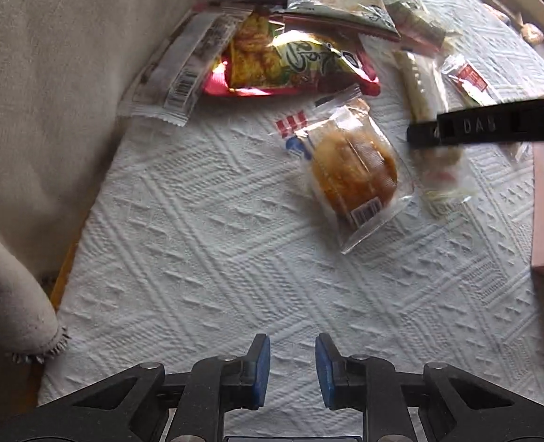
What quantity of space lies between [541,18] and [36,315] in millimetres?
2296

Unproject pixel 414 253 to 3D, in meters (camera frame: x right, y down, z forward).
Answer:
(0.093, 0.020, 0.217)

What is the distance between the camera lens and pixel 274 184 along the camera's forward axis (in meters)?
0.204

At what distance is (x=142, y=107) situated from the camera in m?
0.185

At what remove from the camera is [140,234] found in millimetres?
179

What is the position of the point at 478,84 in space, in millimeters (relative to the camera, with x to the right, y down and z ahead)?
(189, -134, 270)

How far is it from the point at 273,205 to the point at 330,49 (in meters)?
0.114

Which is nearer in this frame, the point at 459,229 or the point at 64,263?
the point at 64,263

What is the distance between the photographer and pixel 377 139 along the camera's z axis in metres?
0.202

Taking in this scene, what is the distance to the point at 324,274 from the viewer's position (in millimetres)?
199

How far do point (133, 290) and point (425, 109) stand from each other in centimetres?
22.8

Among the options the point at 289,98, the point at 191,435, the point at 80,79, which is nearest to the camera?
the point at 191,435

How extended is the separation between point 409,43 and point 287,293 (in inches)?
8.90

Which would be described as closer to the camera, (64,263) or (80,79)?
(80,79)

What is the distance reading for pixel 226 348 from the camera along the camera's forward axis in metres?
0.177

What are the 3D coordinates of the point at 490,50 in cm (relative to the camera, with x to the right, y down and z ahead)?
(23.9, -19.9, 30.3)

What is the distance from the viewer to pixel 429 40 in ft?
0.813

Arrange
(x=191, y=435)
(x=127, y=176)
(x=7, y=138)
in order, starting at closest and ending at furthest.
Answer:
(x=191, y=435)
(x=7, y=138)
(x=127, y=176)

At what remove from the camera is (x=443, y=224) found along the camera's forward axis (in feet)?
0.749

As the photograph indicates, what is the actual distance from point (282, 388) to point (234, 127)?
15.4 cm

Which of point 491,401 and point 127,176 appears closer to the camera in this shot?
point 491,401

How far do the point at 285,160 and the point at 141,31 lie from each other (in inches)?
4.44

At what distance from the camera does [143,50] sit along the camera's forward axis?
0.535ft
